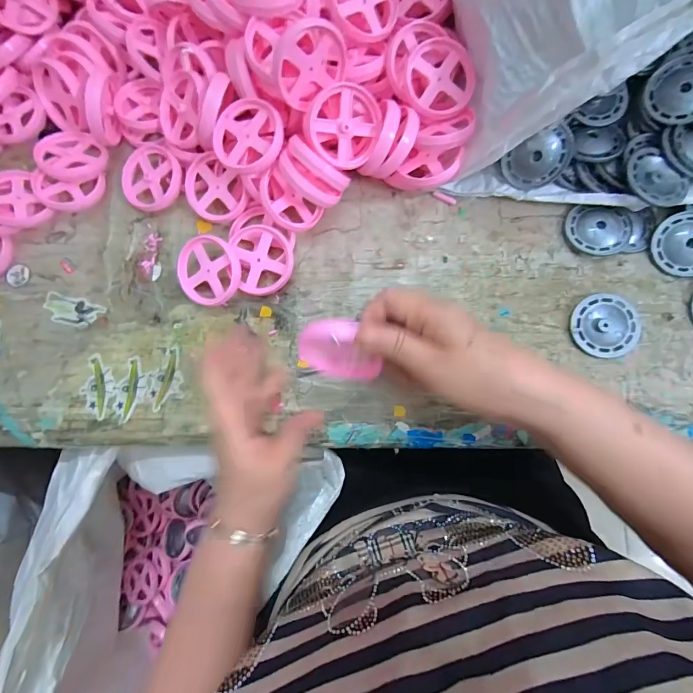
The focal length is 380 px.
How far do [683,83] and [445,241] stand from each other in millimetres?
243

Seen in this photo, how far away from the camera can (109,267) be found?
386mm

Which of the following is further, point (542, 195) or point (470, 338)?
point (542, 195)

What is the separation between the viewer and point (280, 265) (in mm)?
360

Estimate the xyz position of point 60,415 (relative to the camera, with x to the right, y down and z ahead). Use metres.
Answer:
(-0.278, 0.067, 0.366)

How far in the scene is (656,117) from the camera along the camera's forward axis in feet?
1.135

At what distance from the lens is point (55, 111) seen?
1.334 ft

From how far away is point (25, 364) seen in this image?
0.378 metres

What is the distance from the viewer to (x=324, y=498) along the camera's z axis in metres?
0.363

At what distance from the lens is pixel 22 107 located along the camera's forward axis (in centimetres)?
40.0

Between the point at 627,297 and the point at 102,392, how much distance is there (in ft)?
1.664

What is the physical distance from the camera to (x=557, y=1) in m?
0.263

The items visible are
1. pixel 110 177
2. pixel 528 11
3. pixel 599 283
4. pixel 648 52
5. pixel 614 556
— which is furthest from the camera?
pixel 110 177

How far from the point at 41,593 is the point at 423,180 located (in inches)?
21.08

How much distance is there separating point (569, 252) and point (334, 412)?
0.270 metres

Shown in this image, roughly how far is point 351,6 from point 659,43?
9.59 inches

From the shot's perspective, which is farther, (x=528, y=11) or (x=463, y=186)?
(x=463, y=186)

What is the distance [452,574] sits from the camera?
22.1 cm

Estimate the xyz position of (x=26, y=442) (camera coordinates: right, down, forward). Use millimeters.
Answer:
(-309, 92, 363)

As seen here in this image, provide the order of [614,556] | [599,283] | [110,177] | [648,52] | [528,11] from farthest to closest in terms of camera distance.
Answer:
1. [110,177]
2. [599,283]
3. [528,11]
4. [648,52]
5. [614,556]

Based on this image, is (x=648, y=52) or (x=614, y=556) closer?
(x=614, y=556)

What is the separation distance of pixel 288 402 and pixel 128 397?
0.516 ft

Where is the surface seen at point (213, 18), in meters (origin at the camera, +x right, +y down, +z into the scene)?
(-0.117, -0.287, 0.329)
